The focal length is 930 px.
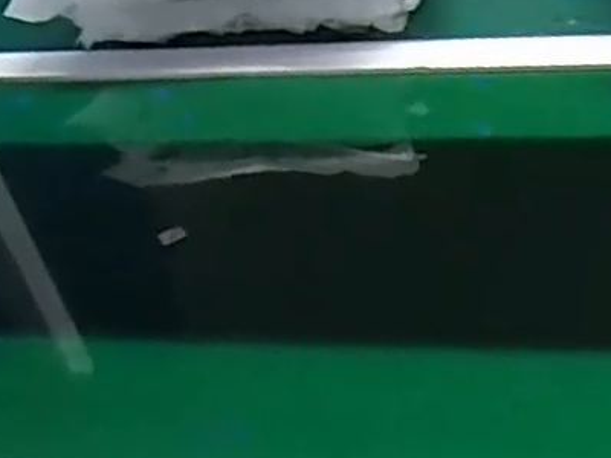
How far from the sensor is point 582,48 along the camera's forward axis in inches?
27.49

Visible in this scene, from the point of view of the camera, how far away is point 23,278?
999 mm

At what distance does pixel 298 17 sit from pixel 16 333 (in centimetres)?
47.1

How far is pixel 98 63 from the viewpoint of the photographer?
83.1 centimetres

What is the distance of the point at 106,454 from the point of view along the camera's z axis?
1.139 metres

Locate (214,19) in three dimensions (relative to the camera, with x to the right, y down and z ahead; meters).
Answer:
(-0.071, -0.171, 0.794)

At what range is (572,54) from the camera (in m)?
0.698

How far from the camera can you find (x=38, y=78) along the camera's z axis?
838mm

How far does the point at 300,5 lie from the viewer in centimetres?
78.2

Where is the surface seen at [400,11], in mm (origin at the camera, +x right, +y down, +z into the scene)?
(81, -180, 780)

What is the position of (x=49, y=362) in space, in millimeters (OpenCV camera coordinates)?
(-273, 147, 1058)

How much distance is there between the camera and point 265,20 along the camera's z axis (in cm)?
79.3

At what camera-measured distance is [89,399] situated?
109.5 centimetres
